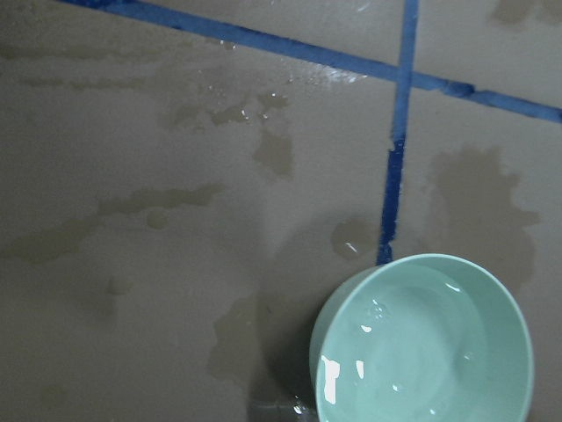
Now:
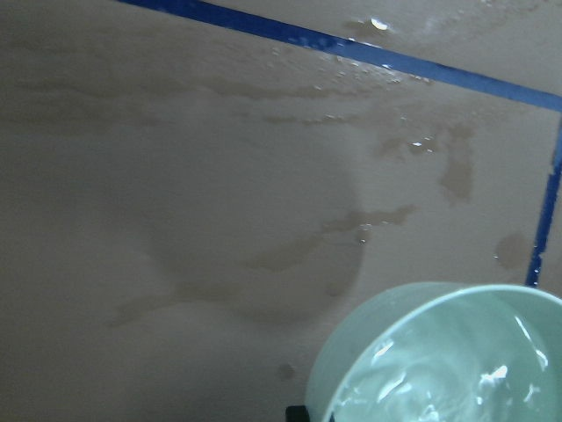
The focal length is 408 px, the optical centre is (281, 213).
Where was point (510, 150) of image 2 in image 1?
[338, 123]
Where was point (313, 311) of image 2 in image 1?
[93, 313]
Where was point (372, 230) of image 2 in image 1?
[168, 213]
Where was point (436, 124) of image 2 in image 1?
[242, 91]
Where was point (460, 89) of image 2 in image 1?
[268, 54]
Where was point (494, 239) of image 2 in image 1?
[330, 225]
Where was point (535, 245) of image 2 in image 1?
[381, 232]
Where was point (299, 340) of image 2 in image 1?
[74, 351]
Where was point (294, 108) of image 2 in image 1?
[60, 69]
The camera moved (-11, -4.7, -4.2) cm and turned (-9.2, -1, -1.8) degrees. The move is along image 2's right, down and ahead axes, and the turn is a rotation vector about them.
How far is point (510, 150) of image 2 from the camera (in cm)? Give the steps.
Match in image 1: (338, 123)
Lens distortion: small
Without the rotation = (338, 123) rotated by (9.2, 1, 1.8) degrees = (352, 53)
Parallax in x = 352 - 510 = -158 px
Pixels from centre = 352 - 281 = 71 px
Depth = (focal length * move right - pixels from centre * move ahead) / parallax = (408 * (-11) - 71 * (-4.2)) / (-158) = (-4488 - (-298.2)) / (-158) = -4189.8 / (-158) = 26.5 cm
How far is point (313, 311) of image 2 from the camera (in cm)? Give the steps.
Match in image 1: (93, 313)
Lens distortion: small
Without the rotation = (93, 313) rotated by (9.2, 1, 1.8) degrees = (104, 240)
Parallax in x = 104 - 313 = -209 px
Pixels from centre = 104 - 281 = -177 px
Depth = (focal length * move right - pixels from centre * move ahead) / parallax = (408 * (-11) - (-177) * (-4.2)) / (-209) = (-4488 - 743.4) / (-209) = -5231.4 / (-209) = 25.0 cm
